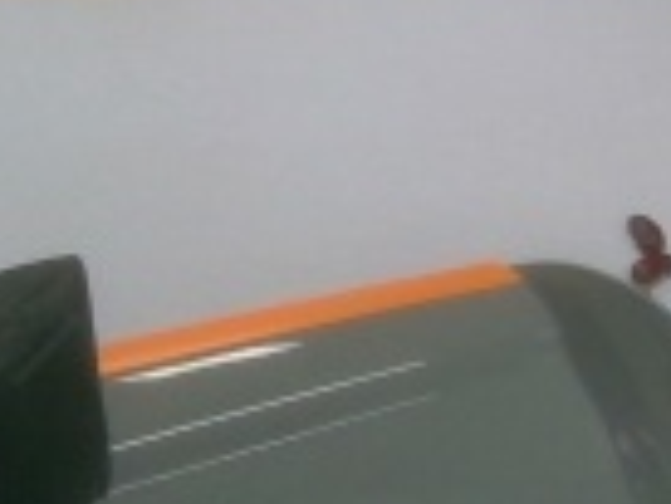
Question: I want to know how far the spot at pixel [663, 393] is from the camera.
Answer: 0.216 meters

Question: I want to know how far the spot at pixel [110, 154] is from the camera.
Answer: 0.315 meters

Question: How far is the spot at pixel [51, 173] to the spot at pixel [467, 403]?
Answer: 0.139 meters

